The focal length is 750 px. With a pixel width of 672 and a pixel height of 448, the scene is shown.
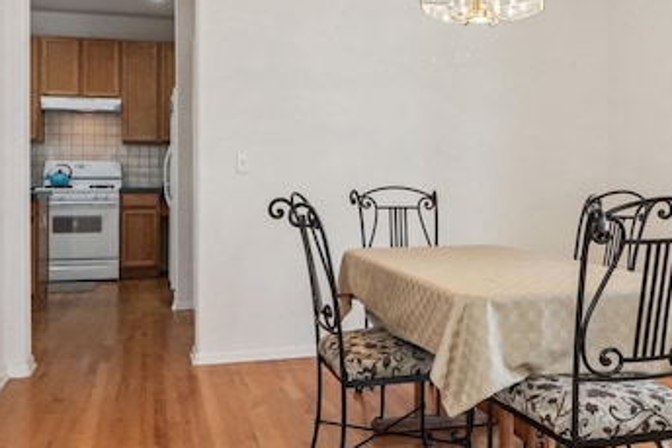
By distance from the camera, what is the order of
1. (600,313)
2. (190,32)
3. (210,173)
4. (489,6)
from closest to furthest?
(600,313) → (489,6) → (210,173) → (190,32)

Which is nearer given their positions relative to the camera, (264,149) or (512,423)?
(512,423)

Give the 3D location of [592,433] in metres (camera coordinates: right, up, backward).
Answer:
(0.63, -0.51, -1.82)

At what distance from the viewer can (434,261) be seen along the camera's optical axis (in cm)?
276

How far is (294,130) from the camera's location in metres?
4.38

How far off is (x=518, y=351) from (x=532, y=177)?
2.99 meters

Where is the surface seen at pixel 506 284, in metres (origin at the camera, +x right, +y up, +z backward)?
(0.50, -0.17, -2.14)

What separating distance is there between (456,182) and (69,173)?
4578 mm

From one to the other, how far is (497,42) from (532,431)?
302cm

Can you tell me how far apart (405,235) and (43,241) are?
3797mm

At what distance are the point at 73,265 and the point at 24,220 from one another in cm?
353

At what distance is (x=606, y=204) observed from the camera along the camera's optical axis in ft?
15.9

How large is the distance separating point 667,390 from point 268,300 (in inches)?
108

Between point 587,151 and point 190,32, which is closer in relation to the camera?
point 587,151

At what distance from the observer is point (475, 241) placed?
4696mm

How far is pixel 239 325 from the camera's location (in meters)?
4.35

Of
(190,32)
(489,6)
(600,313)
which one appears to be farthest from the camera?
(190,32)

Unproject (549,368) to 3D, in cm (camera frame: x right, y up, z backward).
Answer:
(58, -39, -200)

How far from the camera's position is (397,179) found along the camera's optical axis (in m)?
4.55

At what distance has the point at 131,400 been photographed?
3.58 m

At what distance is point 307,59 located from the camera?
4379mm

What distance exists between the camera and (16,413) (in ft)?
11.1

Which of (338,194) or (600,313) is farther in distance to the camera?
(338,194)
